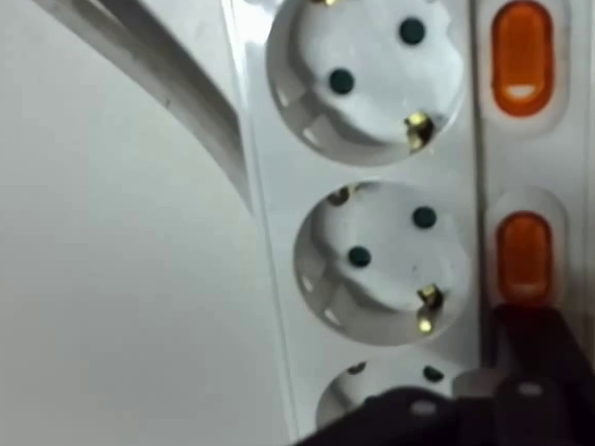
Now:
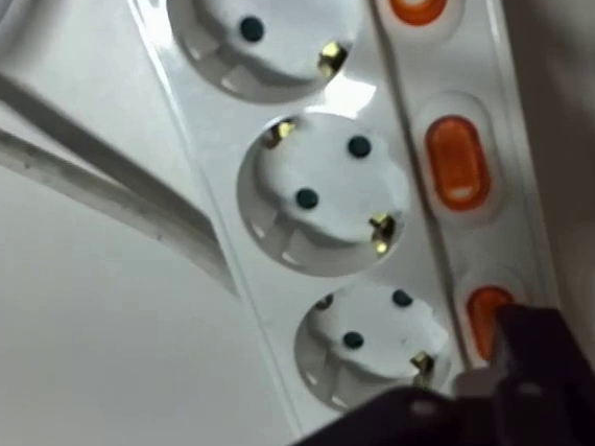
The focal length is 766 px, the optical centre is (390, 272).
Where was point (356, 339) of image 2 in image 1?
[365, 251]
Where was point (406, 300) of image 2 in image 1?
[430, 215]
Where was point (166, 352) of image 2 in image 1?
[149, 244]
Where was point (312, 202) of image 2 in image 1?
[348, 81]
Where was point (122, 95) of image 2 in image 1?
out of view
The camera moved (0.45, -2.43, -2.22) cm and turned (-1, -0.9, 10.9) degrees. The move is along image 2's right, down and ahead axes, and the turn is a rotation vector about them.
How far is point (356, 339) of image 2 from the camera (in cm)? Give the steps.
Same point in image 1: (365, 251)
Lens distortion: small
Without the rotation = (365, 251) rotated by (1, 0.9, -10.9) degrees = (372, 242)
Disparity in y = 242 − 339 = -97 px
Pixels from centre = 242 − 272 = -30 px
Depth = (focal length × move down − pixels from centre × move ahead) / disparity = (766 × (-2.43) − (-30) × (-2.22)) / (-97) = (-1861.38 − 66.6) / (-97) = -1927.98 / (-97) = 19.9 cm
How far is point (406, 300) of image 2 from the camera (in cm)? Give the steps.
Same point in image 1: (430, 215)
Lens distortion: small
Without the rotation = (430, 215) rotated by (1, 0.9, -10.9) degrees = (429, 194)
Disparity in y = 194 − 300 = -106 px
Pixels from centre = 194 − 272 = -78 px
Depth = (focal length × move down − pixels from centre × move ahead) / disparity = (766 × (-2.43) − (-78) × (-2.22)) / (-106) = (-1861.38 − 173.16) / (-106) = -2034.54 / (-106) = 19.2 cm
